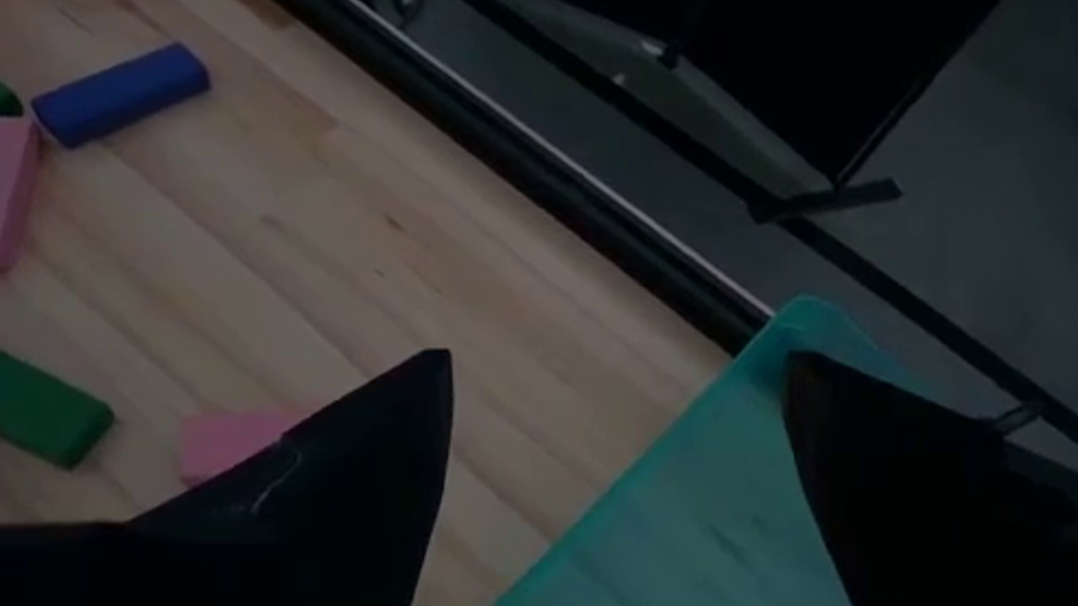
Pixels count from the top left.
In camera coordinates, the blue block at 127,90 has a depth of 0.341 m.
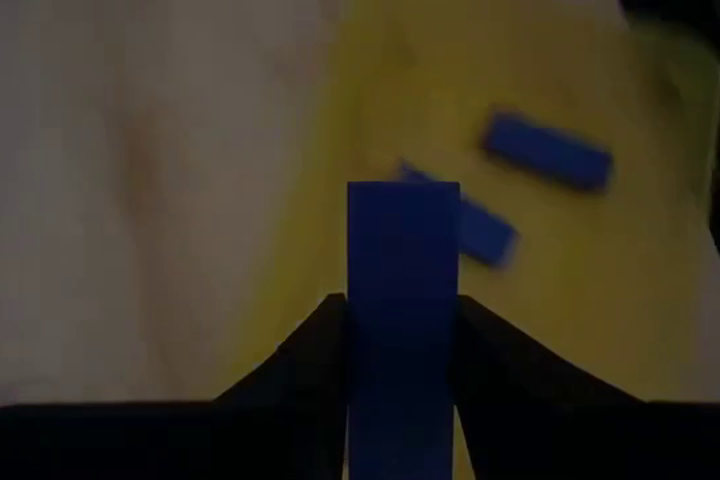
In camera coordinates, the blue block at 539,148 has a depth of 0.251 m.
